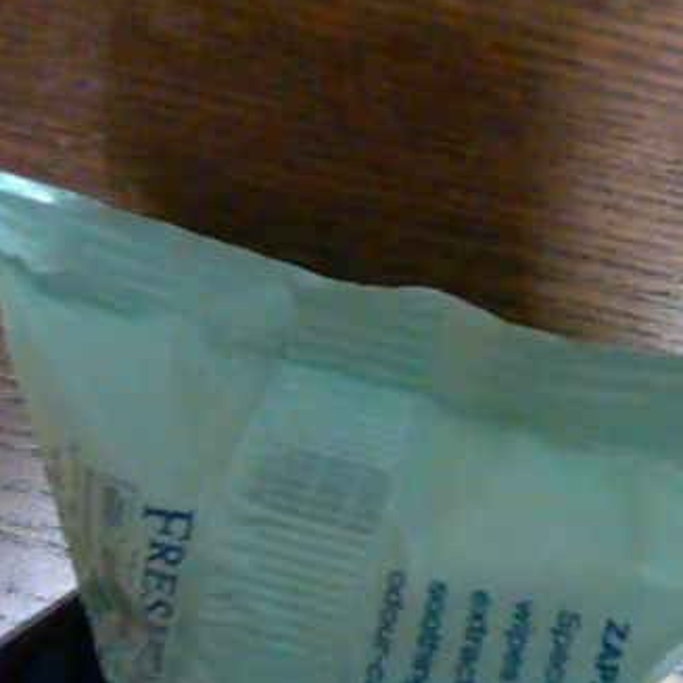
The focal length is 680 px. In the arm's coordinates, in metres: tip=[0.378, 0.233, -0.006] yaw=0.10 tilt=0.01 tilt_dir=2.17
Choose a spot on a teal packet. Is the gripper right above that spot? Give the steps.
Teal packet: pixel (425, 512)
Going straight down, the gripper lands at: (427, 598)
Offset right in the picture ≈ 0.000 m
Offset up in the picture ≈ 0.031 m
Picture right, in the arm's axes = (cos(yaw), sin(yaw)) = (cos(0.10), sin(0.10)) = (0.995, 0.100)
Picture up, in the arm's axes = (-sin(yaw), cos(yaw)) = (-0.100, 0.995)
Move = offset right × picture right + offset up × picture up = 0.000 × (0.995, 0.100) + 0.031 × (-0.100, 0.995) = (-0.003, 0.031) m
New position = tip + move = (0.378, 0.233) + (-0.003, 0.031) = (0.375, 0.264) m
Length of the move = √((-0.003)² + 0.031²) = 0.031 m
Lined up (within 0.02 m)? 0.031 ≥ 0.02, so no
